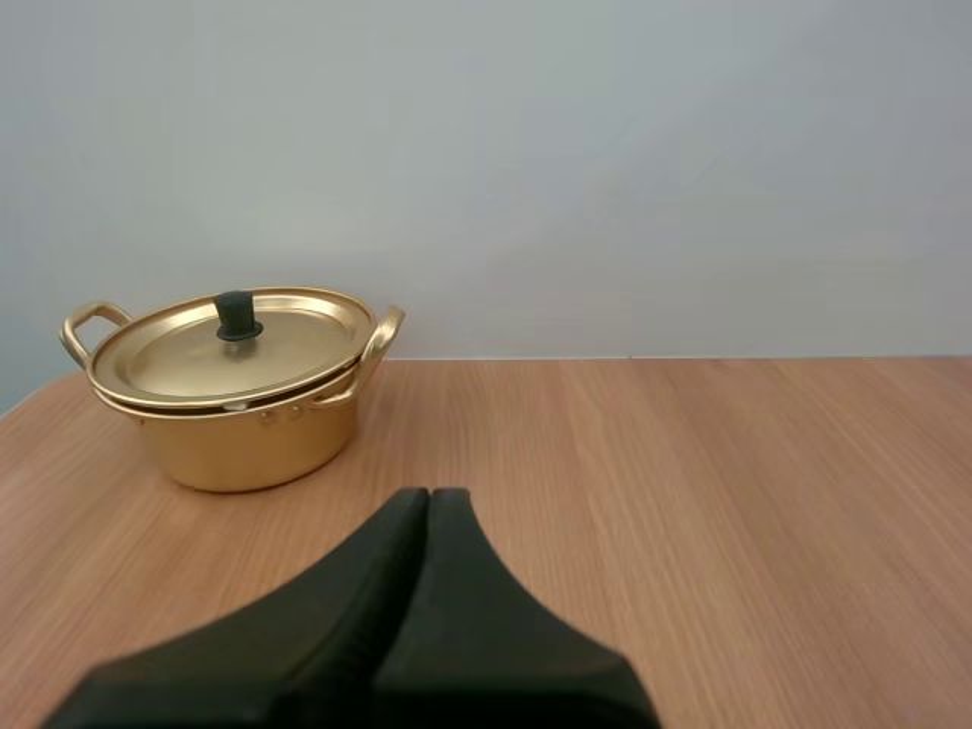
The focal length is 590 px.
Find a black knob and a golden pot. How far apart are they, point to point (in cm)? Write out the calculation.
Black knob: pixel (236, 318), depth ≈ 35.5 cm
Golden pot: pixel (251, 447), depth ≈ 32.6 cm
Gap in the image plane ≈ 7.7 cm
Depth gap = 35.5 − 32.6 = 2.9 cm
Total distance = √(gap in the image plane² + depth gap²) = √(7.7² + 2.9²) = 8.2 cm
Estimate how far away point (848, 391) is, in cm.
45.1
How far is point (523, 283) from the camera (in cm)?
47.0
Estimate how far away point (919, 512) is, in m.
0.33
